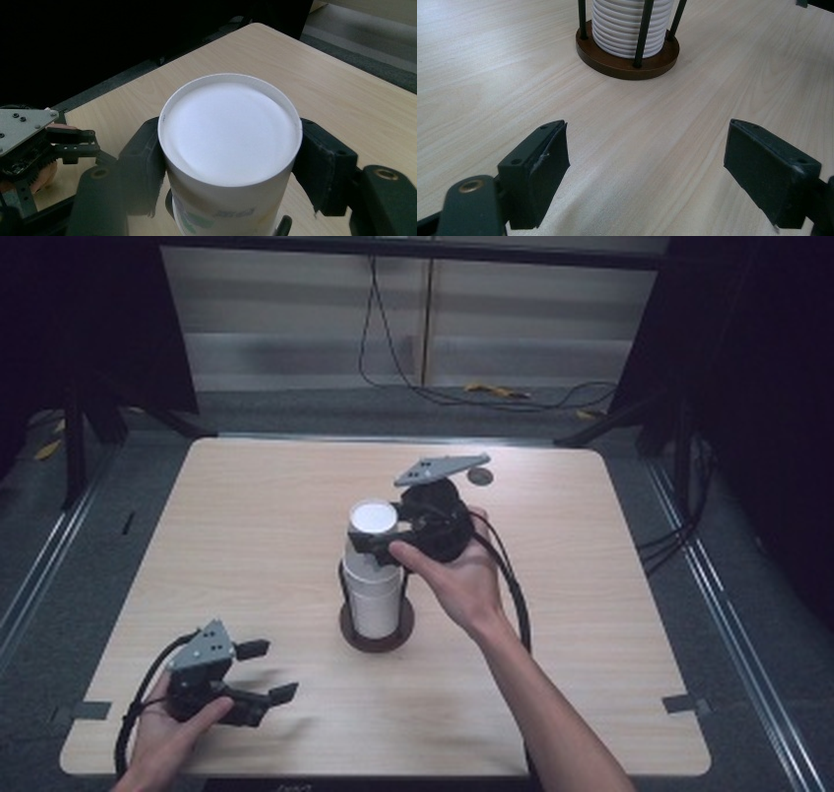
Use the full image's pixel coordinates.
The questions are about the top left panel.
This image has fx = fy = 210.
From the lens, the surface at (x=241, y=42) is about 517 millimeters away.
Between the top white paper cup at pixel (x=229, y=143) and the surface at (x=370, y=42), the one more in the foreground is the top white paper cup at pixel (x=229, y=143).
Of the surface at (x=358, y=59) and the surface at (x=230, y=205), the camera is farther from the surface at (x=358, y=59).
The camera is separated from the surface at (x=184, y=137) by 80 millimeters.
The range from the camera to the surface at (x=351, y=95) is 374 millimeters.
